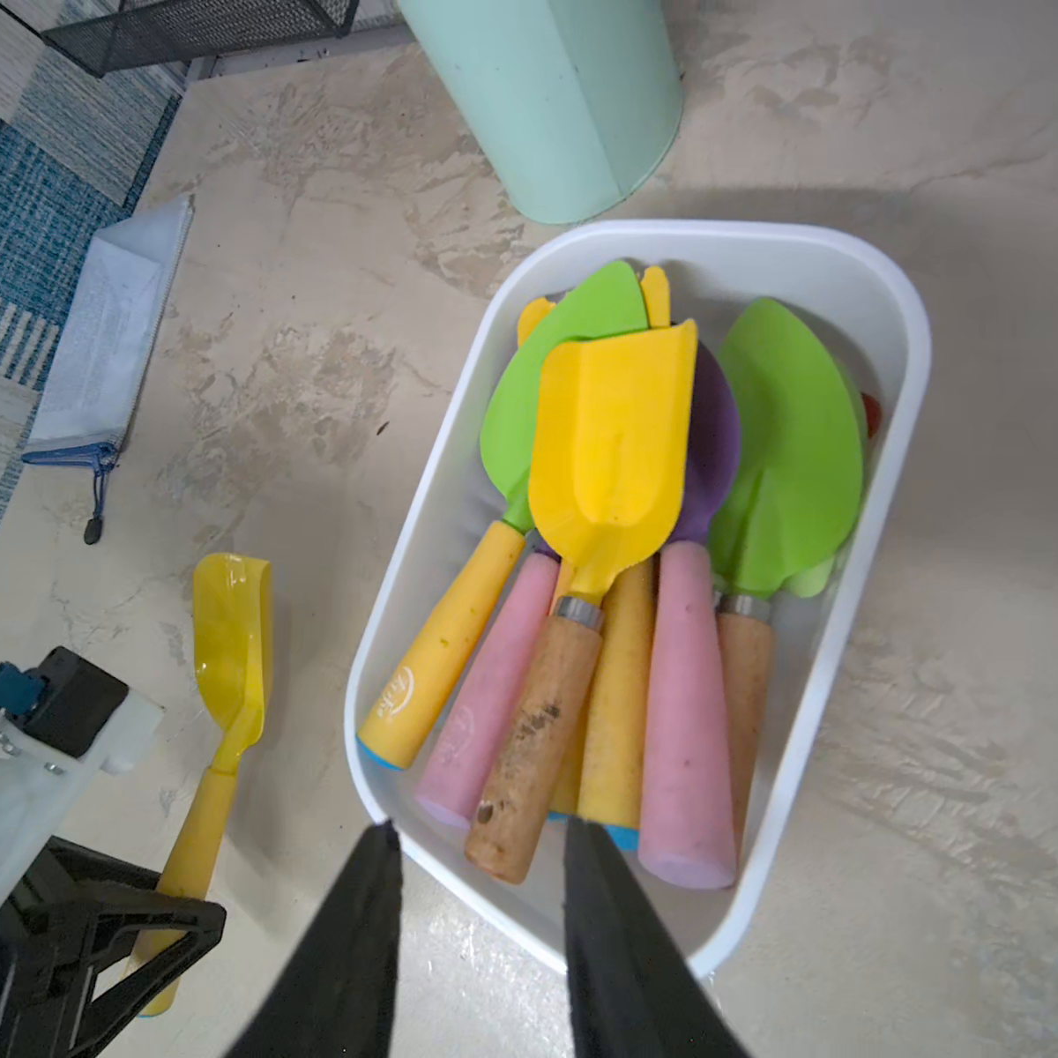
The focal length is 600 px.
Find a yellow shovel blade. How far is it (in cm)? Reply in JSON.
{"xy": [614, 383], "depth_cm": 23.7}
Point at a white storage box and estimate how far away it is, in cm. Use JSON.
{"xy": [832, 277], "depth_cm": 21.2}
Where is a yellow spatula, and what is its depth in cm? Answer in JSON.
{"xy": [233, 582], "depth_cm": 31.9}
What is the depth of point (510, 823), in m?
0.188
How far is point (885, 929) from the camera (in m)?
0.205
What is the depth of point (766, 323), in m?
0.235
